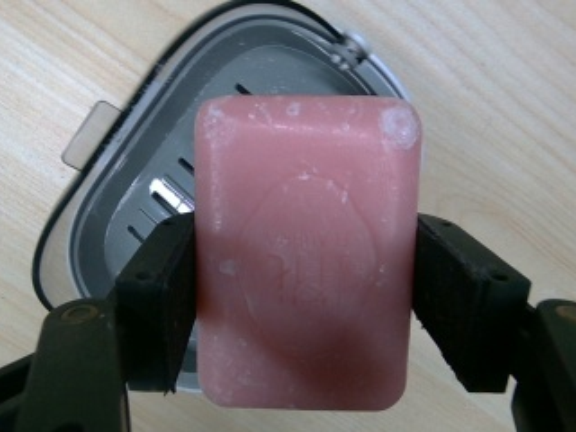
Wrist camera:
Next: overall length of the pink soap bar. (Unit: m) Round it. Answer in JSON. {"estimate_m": 0.07}
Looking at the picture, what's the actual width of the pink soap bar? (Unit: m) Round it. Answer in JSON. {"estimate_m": 0.05}
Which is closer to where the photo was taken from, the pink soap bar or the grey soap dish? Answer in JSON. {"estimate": "pink soap bar"}
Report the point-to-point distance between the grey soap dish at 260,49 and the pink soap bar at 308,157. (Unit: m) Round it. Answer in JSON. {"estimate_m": 0.07}
